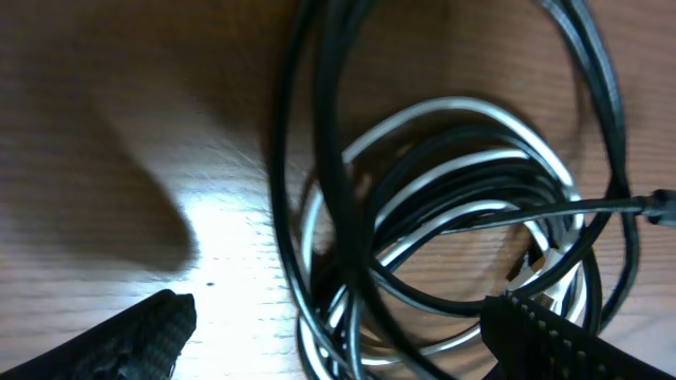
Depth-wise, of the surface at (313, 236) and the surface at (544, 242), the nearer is the surface at (313, 236).
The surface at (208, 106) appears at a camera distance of 3.6 inches.
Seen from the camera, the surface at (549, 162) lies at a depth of 5.1 inches.
